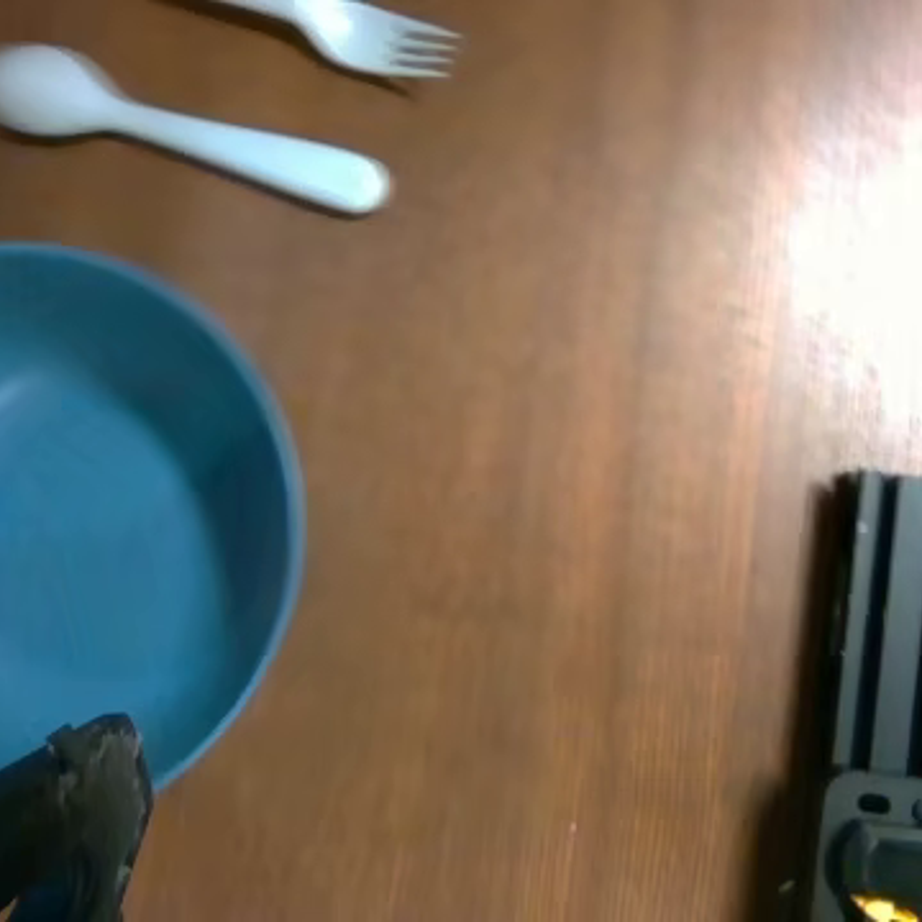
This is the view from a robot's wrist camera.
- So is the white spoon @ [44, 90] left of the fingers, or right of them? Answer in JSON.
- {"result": "left"}
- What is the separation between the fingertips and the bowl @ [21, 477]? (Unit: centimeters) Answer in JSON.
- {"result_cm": 27.7}
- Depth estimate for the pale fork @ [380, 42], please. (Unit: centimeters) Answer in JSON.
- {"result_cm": 31.1}
